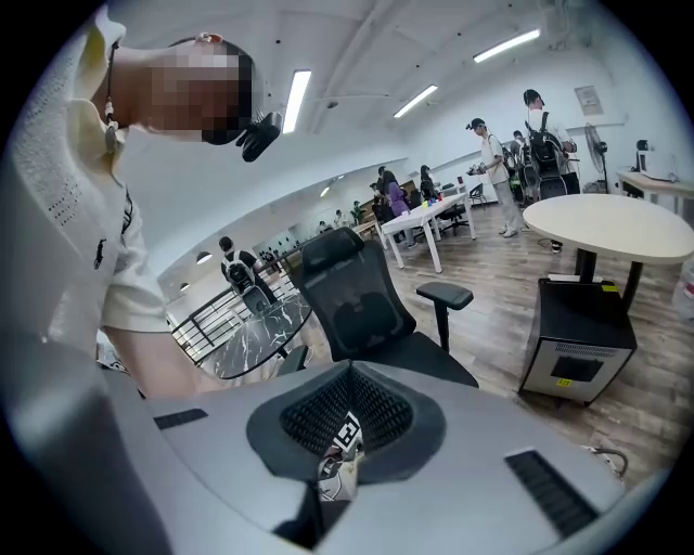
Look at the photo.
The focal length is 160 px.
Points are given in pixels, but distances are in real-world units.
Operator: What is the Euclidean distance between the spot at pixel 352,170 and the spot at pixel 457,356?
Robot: 15.9 feet
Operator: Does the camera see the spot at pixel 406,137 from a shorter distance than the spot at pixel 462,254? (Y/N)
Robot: N
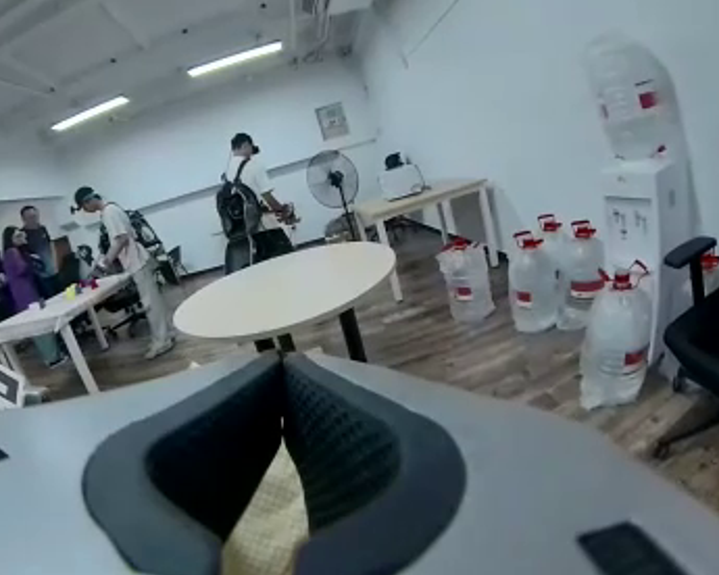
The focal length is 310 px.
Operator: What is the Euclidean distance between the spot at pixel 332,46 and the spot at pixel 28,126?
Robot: 19.3 feet
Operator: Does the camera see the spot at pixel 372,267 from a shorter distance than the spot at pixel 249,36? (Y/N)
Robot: Y
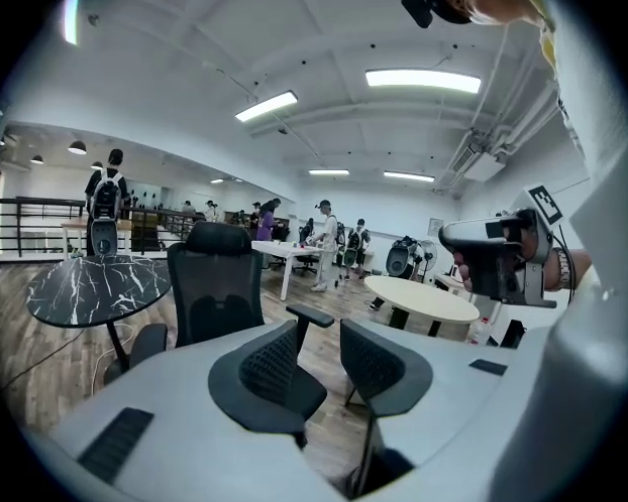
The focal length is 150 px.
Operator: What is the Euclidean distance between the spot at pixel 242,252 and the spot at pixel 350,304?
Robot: 7.6 feet
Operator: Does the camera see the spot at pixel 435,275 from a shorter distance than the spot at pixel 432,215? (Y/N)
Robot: Y
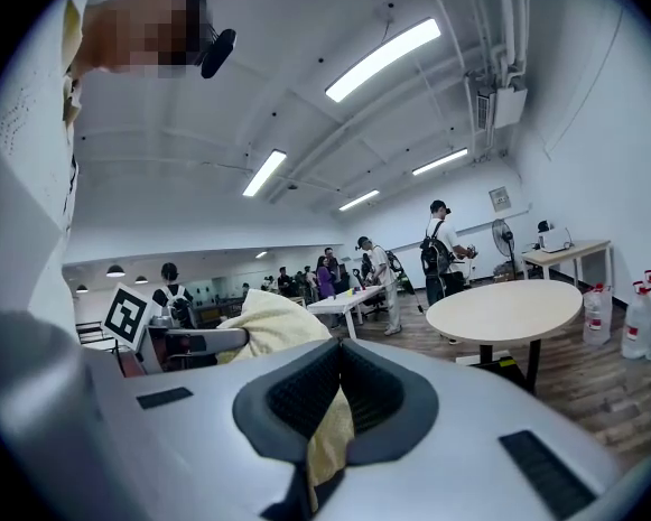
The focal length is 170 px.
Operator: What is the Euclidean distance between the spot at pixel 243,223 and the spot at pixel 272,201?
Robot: 3.9 feet
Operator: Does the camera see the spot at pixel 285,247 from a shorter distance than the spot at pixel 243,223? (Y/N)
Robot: N
